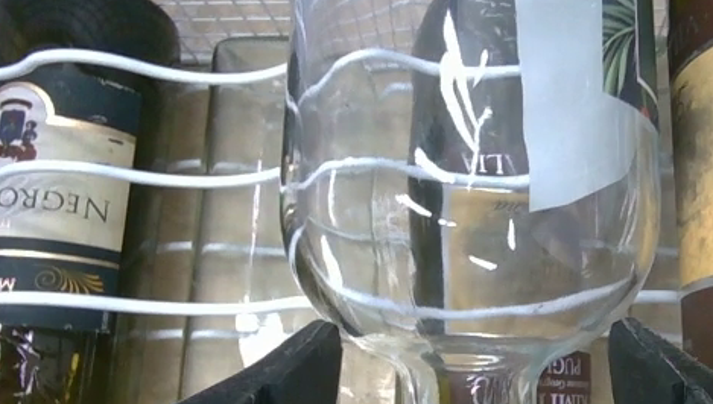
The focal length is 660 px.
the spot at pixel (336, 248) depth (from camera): 5.4 in
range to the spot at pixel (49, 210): 10.7 in
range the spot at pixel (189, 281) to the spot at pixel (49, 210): 2.7 in
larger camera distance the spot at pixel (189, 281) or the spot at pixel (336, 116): The spot at pixel (189, 281)
